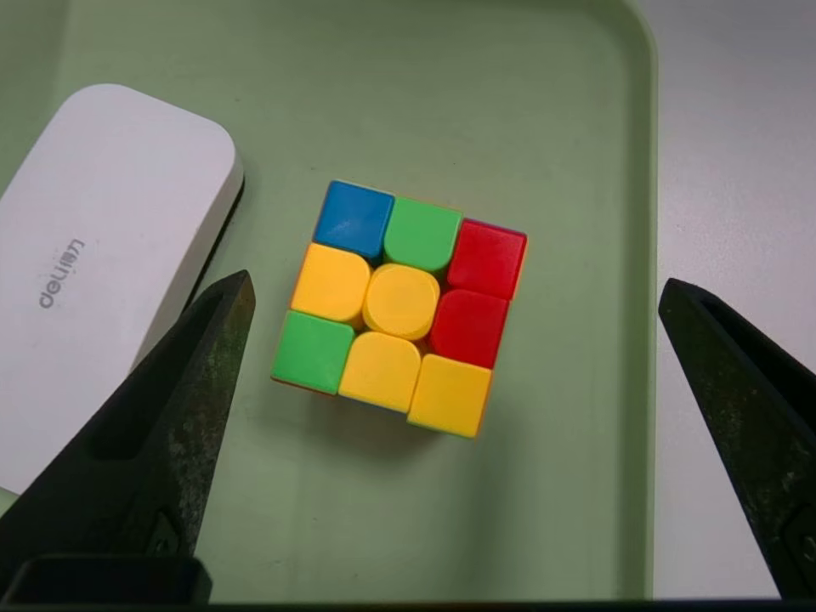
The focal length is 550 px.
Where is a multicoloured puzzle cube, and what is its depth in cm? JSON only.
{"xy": [391, 334], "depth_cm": 14.0}
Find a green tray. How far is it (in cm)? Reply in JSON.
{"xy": [463, 103], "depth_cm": 20.8}
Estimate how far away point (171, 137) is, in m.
0.18
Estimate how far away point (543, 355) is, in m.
0.20
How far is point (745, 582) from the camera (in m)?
0.19
